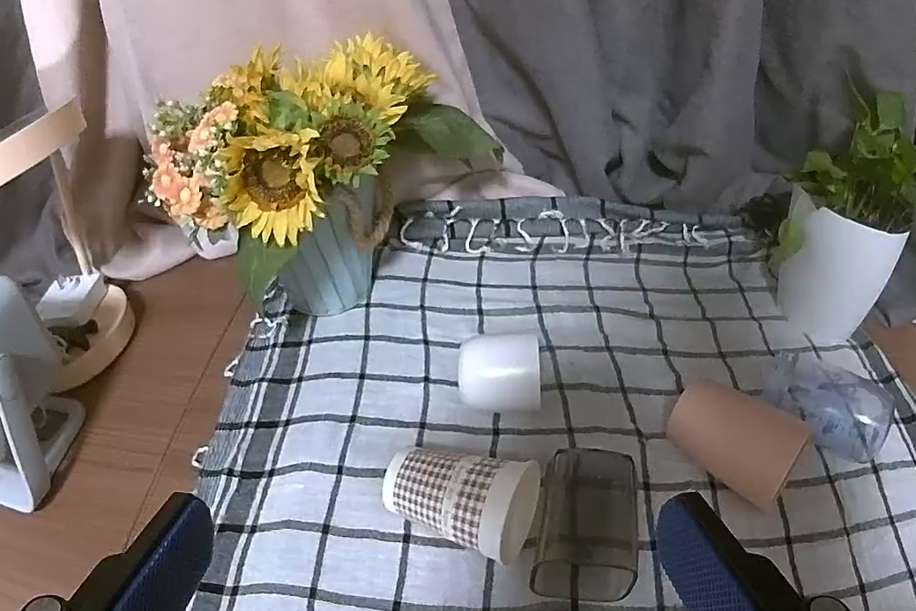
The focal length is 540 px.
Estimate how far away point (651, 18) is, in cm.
46.3
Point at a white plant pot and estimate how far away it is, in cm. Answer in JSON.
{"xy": [835, 279], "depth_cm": 43.9}
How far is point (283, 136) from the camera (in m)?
0.377
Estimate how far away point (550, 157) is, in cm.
63.9
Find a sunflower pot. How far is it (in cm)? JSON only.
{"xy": [325, 279], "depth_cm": 54.6}
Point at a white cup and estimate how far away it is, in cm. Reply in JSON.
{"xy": [496, 370], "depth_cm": 42.5}
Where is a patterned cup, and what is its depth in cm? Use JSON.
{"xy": [482, 502], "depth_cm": 32.8}
